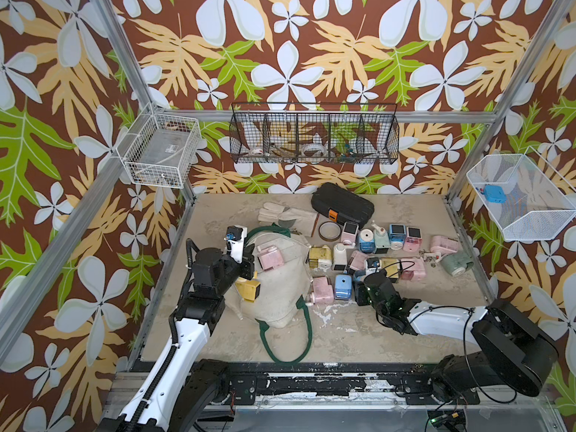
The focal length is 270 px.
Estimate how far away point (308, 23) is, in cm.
74.8
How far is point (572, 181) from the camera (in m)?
0.691
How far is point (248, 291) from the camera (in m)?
0.878
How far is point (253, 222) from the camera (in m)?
1.145
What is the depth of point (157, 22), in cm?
75.0
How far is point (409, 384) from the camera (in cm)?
76.3
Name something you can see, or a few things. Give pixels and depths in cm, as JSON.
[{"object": "green pencil sharpener", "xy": [382, 246], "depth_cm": 99.7}, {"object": "green sharpener in bag", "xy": [456, 263], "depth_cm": 96.1}, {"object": "cream work glove", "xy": [271, 211], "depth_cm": 116.9}, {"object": "white tape roll in basket", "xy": [311, 149], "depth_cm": 100.4}, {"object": "black hard case", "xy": [340, 204], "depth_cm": 112.9}, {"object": "blue object in basket", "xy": [492, 193], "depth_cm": 87.6}]
